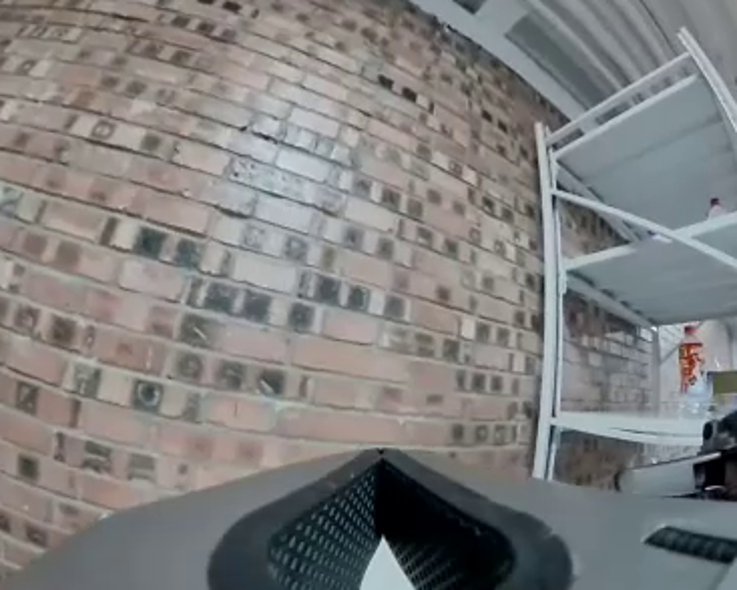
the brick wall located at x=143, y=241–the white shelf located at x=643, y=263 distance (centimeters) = 115.1
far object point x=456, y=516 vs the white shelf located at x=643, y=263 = white shelf located at x=643, y=263
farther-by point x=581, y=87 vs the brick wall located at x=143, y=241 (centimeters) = 85.1
